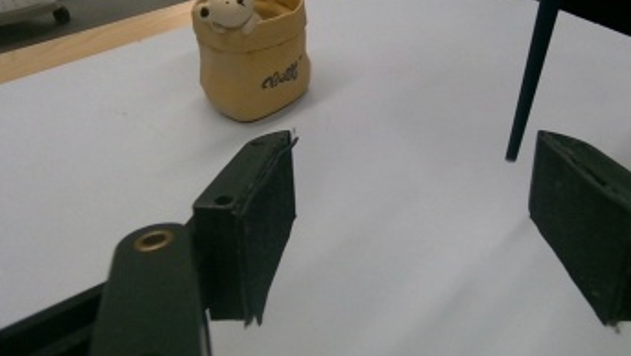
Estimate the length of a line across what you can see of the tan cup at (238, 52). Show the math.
Physical span ≈ 7.3 cm
Endpoints: (201, 58), (304, 44)
Span in the image = sqrt((304 - 201)^2 + (58 - 44)^2) = 104 px
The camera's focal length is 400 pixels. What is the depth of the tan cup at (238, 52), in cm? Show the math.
Distance = focal length * physical span / span in the image = 400 * 7.3 / 104 = 28.1 cm
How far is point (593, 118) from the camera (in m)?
0.322
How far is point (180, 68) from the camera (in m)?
0.347
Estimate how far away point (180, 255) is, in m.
0.062
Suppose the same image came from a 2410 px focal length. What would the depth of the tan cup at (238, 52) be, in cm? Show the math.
Distance = focal length * physical span / span in the image = 2410 * 7.3 / 104 = 169.2 cm
